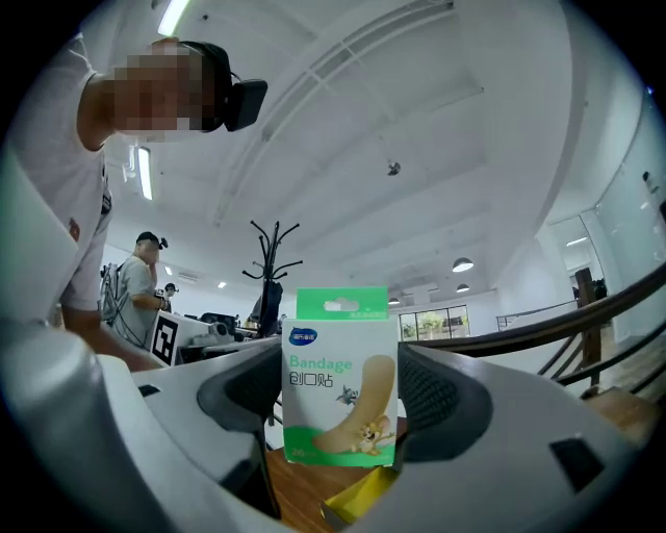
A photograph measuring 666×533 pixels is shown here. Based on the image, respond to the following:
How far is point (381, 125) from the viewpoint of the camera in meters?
2.247

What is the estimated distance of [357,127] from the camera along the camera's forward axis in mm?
2329

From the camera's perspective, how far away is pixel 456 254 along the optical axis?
5.738 m

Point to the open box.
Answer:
(359,499)

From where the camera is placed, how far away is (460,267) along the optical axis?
12.346 feet

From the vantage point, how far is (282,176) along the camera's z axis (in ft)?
10.774

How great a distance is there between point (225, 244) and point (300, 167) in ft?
13.767

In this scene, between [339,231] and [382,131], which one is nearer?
[382,131]

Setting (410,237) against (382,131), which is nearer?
(382,131)

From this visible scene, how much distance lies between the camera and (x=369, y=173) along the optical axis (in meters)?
3.245

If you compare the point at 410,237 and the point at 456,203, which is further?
the point at 410,237

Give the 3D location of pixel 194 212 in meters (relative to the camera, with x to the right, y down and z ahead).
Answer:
(-4.271, -1.731, 3.762)

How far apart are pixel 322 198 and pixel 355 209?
101.0 centimetres

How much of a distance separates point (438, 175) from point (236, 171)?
467.6 centimetres

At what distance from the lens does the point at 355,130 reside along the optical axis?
2.387 meters

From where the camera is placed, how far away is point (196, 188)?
3.070m

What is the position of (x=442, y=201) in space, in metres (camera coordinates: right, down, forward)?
(3.092, -1.910, 3.718)

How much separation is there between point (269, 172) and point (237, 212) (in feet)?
5.796
